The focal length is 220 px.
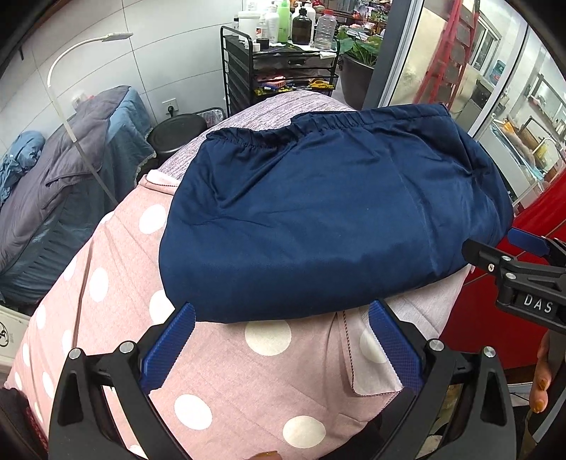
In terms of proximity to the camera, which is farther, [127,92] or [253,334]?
[127,92]

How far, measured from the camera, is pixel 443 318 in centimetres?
27.7

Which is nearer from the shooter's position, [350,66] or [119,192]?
[119,192]

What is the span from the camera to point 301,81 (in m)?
0.61

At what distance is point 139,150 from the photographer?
0.69m

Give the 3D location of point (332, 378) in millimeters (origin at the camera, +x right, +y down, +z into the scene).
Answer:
(77, 216, 275)

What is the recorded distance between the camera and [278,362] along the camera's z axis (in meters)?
0.29

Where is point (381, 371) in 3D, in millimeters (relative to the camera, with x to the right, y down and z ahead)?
(141, 190, 242)

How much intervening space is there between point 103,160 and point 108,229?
346 mm

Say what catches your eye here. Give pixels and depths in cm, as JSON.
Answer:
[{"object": "pink polka-dot cover", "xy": [226, 382], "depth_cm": 27.6}]

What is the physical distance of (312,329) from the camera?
1.024ft

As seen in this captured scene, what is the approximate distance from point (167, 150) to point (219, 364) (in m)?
0.86

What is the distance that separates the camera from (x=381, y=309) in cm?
9.3

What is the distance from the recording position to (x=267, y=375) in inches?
11.15

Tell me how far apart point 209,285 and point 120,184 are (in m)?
0.78

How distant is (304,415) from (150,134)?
47.19 inches

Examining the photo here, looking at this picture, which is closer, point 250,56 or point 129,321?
point 129,321

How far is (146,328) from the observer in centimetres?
30.6
